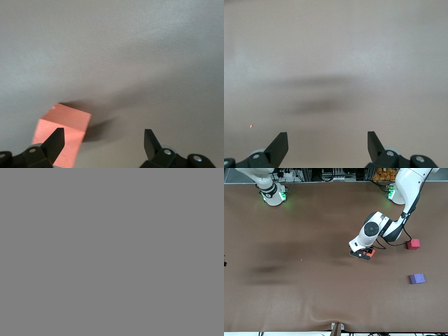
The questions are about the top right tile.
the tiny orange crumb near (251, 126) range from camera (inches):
20.6
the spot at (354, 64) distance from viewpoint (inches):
18.3
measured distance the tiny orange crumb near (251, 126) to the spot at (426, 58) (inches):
26.7
